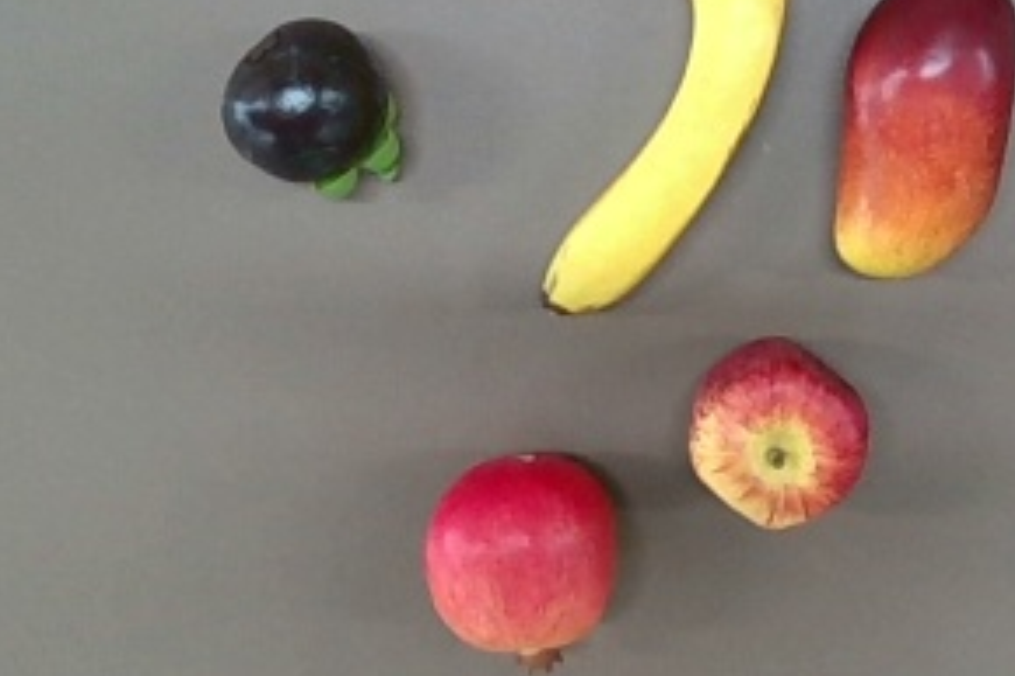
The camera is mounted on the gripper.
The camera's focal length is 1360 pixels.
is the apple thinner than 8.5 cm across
yes

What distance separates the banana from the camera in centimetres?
51.5

